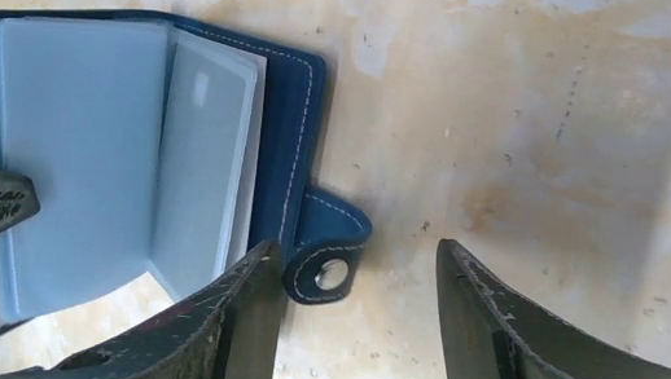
The real-world distance between the surface at (516,229) and the surface at (128,343) is approximately 3.9 in.
As far as I can tell, the surface at (286,9) is 7.0 in from the camera.
The surface at (324,118) and the surface at (286,9) sit about 1.5 in from each other.
Depth-wise, of the surface at (285,189) and the surface at (516,229), the nearer is the surface at (516,229).
A string stretched from the surface at (415,168) to the surface at (345,91) would measure 1.3 in.
In camera coordinates, the surface at (324,118) has a depth of 7.0 in.
